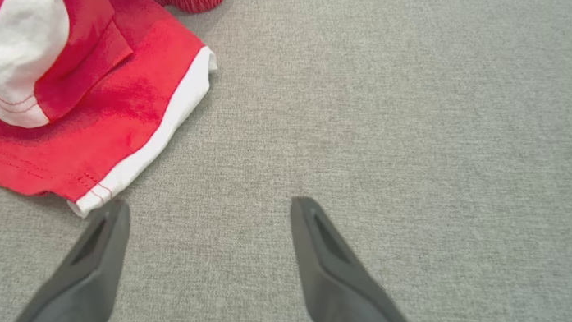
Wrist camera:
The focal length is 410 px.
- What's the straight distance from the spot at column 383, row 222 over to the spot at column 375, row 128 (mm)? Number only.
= 58
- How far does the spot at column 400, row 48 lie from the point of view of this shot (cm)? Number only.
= 28.7
